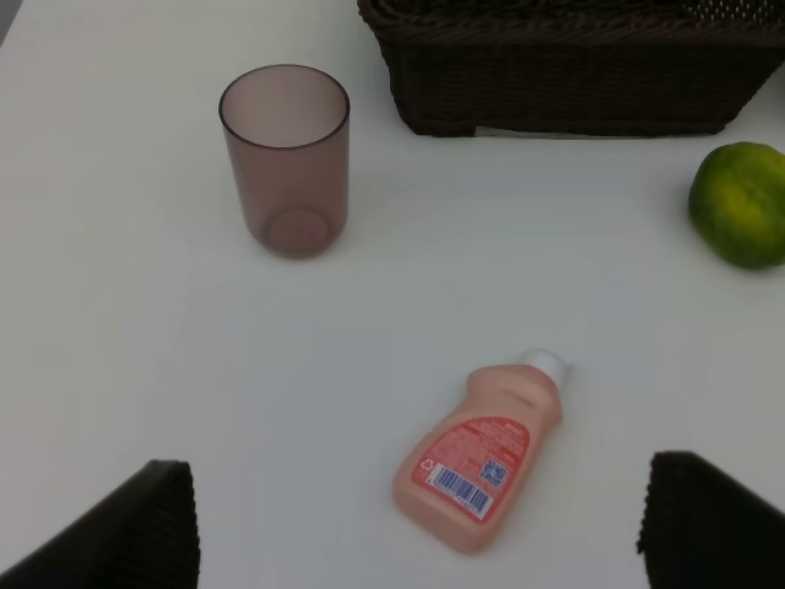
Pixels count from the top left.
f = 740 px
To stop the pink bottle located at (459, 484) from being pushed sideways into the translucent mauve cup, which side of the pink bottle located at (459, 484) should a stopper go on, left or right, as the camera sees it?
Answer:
Left
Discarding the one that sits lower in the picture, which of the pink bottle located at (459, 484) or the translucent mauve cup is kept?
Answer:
The translucent mauve cup
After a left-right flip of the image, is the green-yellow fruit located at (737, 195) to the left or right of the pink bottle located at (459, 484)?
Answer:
Left
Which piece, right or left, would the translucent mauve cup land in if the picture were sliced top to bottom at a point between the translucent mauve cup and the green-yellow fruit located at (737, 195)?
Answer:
Left
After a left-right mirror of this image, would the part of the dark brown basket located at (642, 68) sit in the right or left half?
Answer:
Left
